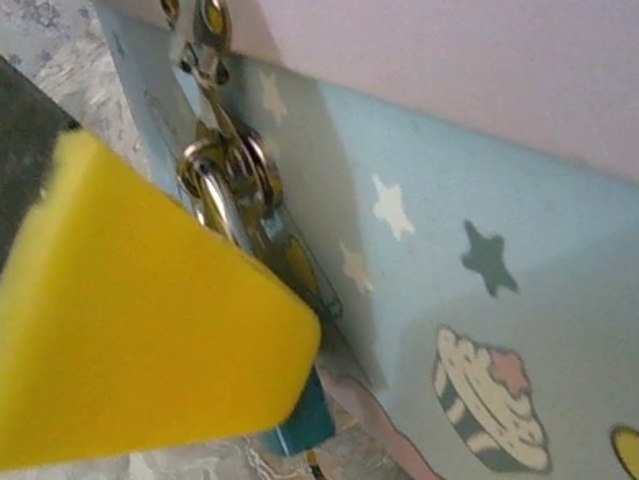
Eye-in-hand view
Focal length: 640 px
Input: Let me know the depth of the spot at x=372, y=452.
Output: 16.0 centimeters
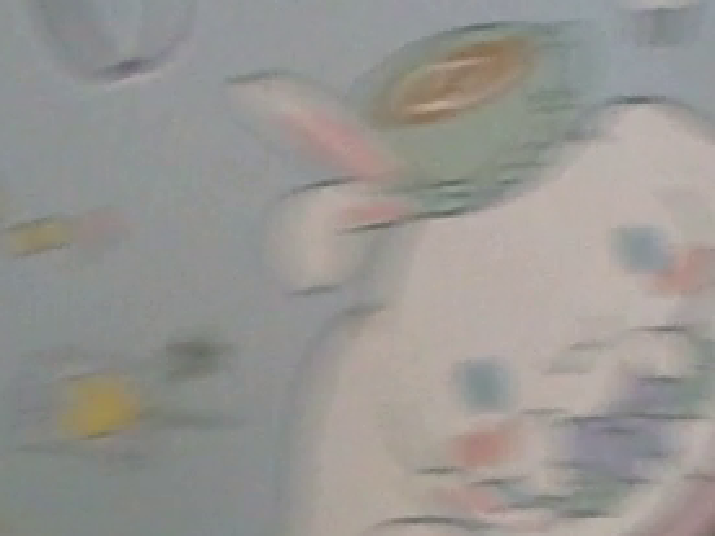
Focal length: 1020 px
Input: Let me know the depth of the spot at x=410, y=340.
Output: 13.4 centimeters
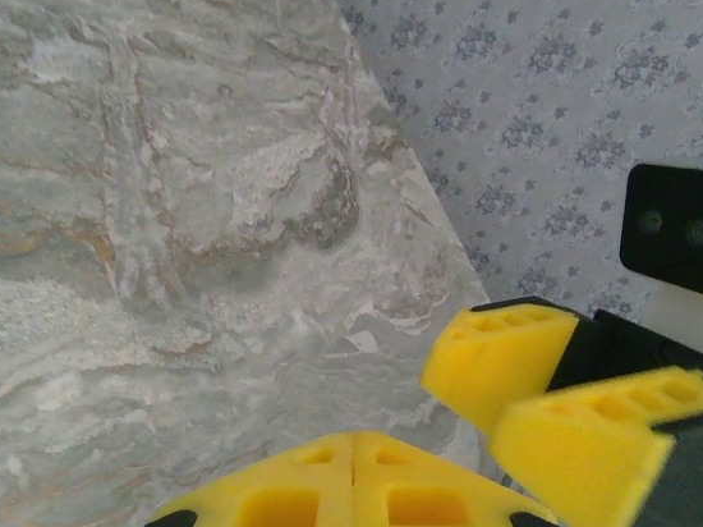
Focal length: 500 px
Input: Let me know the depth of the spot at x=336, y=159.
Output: 48.4 centimeters
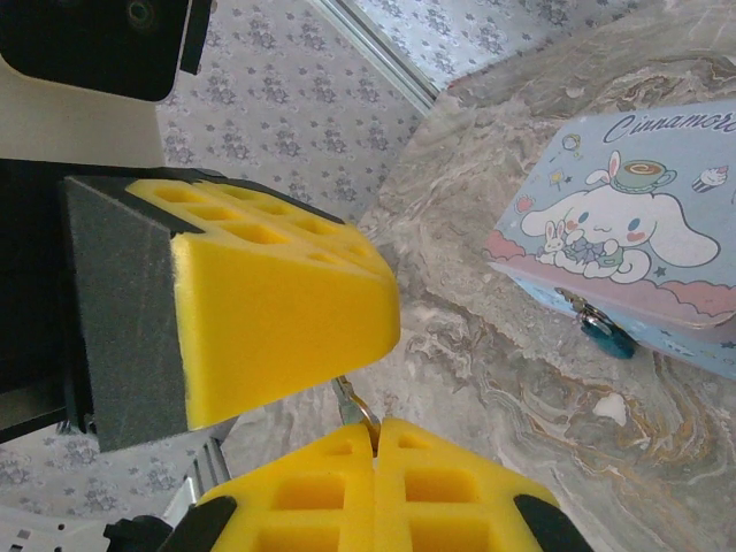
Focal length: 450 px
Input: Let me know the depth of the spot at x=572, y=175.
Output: 30.2 centimeters
